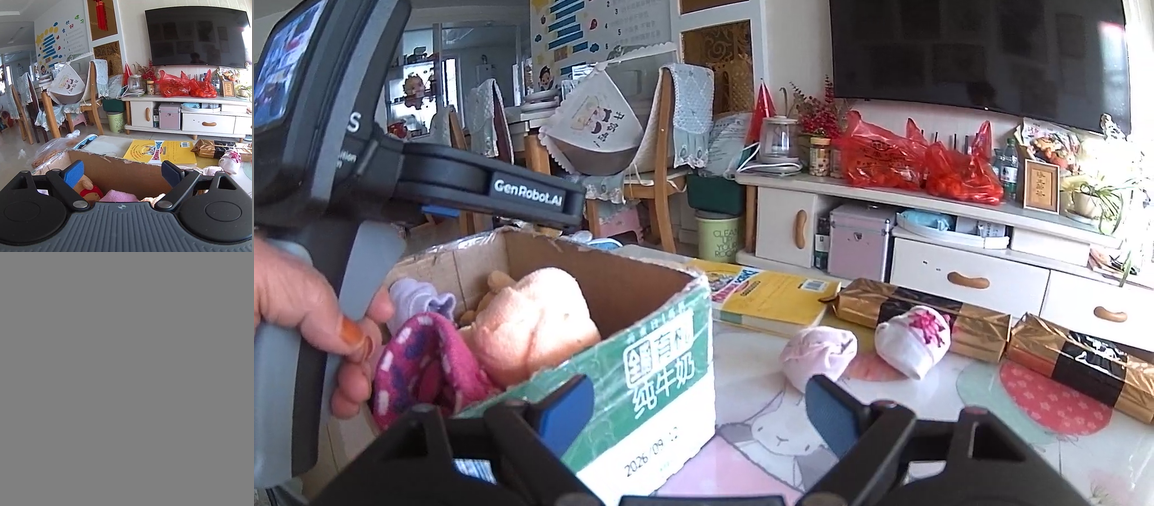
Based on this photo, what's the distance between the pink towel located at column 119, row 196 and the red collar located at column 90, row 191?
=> 9.5 cm
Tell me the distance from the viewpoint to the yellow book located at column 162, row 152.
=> 47.6 cm
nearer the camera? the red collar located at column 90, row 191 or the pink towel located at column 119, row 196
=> The pink towel
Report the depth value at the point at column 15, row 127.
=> 267.6 cm
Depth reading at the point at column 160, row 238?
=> 4.1 cm
